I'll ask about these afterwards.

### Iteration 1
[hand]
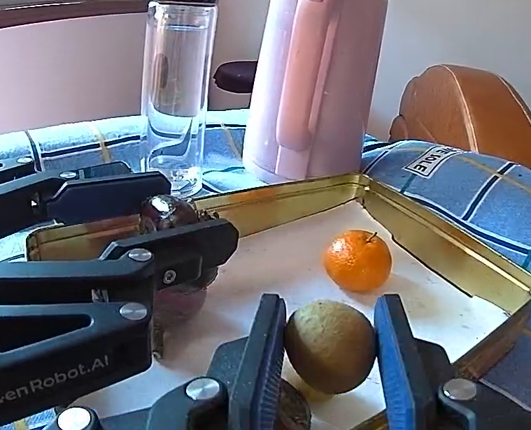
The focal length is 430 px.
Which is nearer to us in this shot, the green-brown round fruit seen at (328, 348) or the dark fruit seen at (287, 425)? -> the green-brown round fruit
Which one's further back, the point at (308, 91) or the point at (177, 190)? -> the point at (177, 190)
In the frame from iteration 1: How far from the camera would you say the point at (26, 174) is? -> 17.3cm
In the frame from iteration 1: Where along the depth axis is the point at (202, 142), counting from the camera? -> 40.9cm

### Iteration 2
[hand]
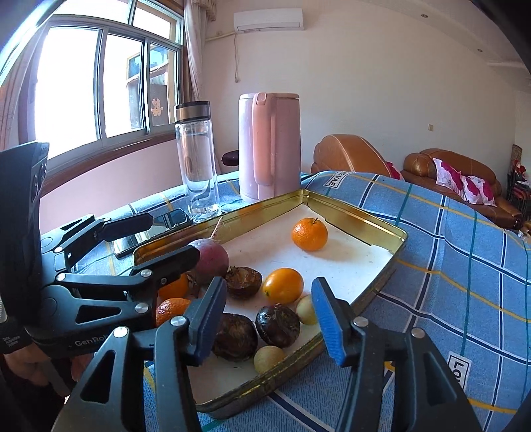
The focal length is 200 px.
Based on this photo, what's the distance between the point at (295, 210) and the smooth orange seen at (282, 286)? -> 18.3cm
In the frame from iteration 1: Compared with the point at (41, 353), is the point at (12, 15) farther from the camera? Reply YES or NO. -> YES
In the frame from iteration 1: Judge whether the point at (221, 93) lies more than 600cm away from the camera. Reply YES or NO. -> NO
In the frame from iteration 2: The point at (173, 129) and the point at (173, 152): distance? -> 33.2cm
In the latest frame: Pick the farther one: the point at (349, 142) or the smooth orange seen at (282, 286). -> the point at (349, 142)
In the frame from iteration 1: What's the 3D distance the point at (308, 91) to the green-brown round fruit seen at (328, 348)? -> 28.6cm
